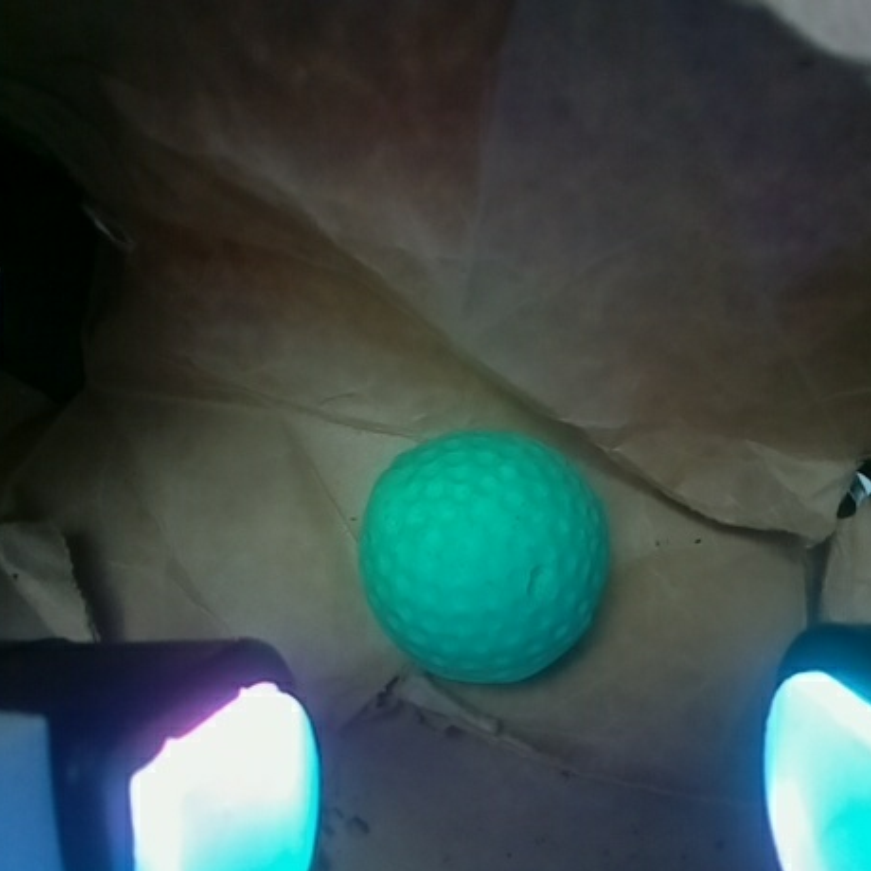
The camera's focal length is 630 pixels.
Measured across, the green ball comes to 36 millimeters.
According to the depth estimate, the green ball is 83 millimeters from the camera.
